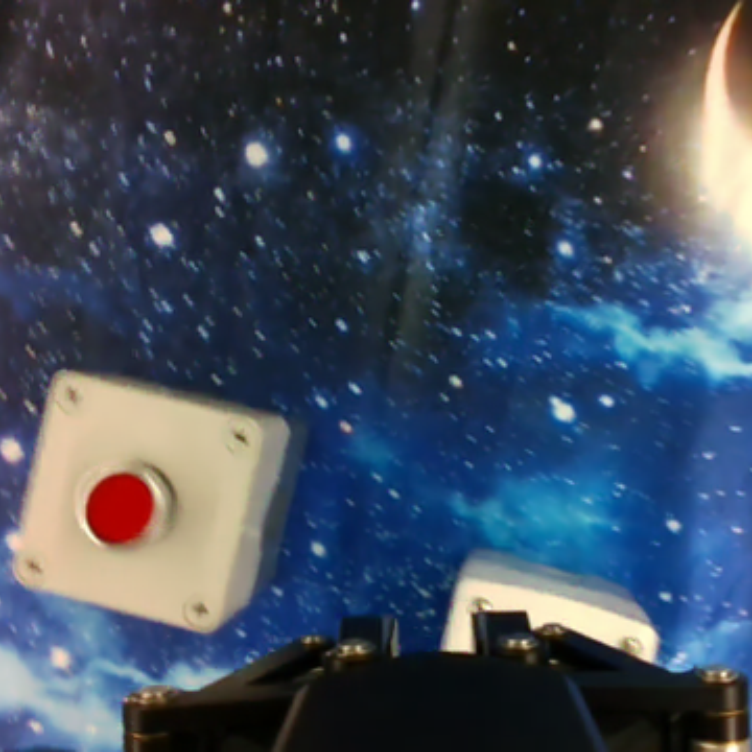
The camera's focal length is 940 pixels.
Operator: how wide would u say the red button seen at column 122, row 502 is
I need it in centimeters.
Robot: That'd be about 2.3 cm.
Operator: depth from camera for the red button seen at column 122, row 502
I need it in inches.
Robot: Estimated at 12.4 in.
